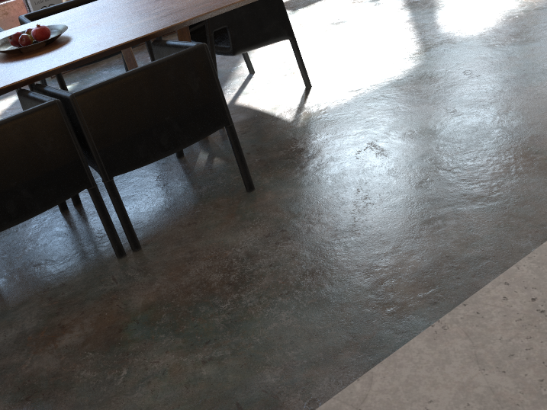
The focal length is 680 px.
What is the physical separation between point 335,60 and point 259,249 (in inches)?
95.5

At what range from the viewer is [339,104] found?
13.7 feet

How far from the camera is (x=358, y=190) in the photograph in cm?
319

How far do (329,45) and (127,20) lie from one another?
1934 millimetres

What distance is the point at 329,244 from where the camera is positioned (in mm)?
2834

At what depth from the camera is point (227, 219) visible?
10.5ft

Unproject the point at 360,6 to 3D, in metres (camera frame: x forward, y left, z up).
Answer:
(6.11, -0.77, 1.76)

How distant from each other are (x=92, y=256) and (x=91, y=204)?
1.83 feet

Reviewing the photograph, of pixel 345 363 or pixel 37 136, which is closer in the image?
pixel 345 363

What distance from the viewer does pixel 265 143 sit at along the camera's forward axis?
387 cm

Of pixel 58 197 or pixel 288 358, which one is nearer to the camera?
pixel 288 358

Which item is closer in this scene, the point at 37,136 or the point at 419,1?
the point at 37,136

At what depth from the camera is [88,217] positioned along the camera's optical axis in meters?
3.48

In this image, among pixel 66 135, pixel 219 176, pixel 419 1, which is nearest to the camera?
pixel 66 135

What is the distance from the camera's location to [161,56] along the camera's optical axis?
3512 mm

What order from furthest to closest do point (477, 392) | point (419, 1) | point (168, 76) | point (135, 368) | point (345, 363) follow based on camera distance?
point (419, 1), point (168, 76), point (135, 368), point (345, 363), point (477, 392)

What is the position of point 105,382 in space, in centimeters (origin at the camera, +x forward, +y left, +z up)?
(233, 59, -62)

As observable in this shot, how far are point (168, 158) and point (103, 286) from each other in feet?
4.09

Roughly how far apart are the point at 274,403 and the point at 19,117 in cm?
156

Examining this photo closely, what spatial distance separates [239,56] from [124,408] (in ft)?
12.4

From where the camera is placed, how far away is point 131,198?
3576 millimetres

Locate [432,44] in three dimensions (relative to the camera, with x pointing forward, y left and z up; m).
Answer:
(4.82, -1.11, 1.12)

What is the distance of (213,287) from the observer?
271cm
